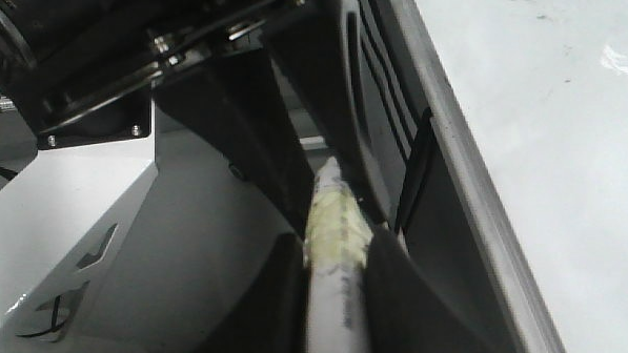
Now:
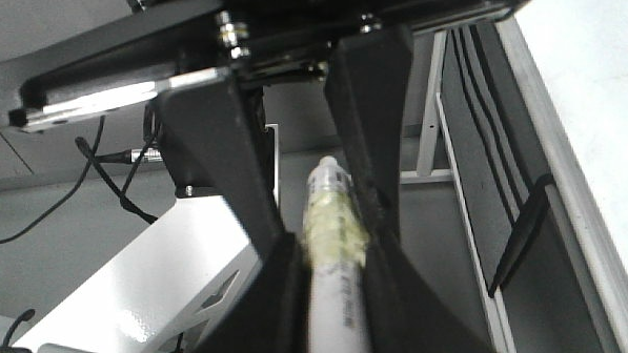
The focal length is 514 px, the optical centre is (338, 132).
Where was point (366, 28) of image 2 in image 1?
moved
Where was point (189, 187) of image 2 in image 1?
[52, 137]
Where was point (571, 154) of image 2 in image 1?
[441, 70]
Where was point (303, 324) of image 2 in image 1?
on the gripper
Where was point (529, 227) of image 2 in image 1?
[423, 163]
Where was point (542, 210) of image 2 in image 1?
[431, 144]
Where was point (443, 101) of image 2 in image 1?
hidden
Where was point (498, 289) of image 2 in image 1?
[400, 231]
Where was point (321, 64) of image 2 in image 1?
moved
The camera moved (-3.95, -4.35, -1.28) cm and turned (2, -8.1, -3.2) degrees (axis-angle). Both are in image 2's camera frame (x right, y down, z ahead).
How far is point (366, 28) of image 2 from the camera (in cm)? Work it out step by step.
Match in image 1: it moved, so can't triangulate
Estimated depth ≈ 14.4 cm
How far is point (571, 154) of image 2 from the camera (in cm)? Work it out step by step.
Match in image 1: (441, 70)
Lens distortion: small
Corrected for the turn = (441, 70) rotated by (-2, 8.1, 3.2) degrees = (522, 94)
Shift in y = 94 − 154 = -60 px
Pixels from centre = 94 − 132 = -38 px
Depth = (focal length × move down − pixels from centre × move ahead) / shift = (514 × (-4.35) − (-38) × (-1.28)) / (-60) = (-2235.9 − 48.64) / (-60) = -2284.54 / (-60) = 38.1 cm
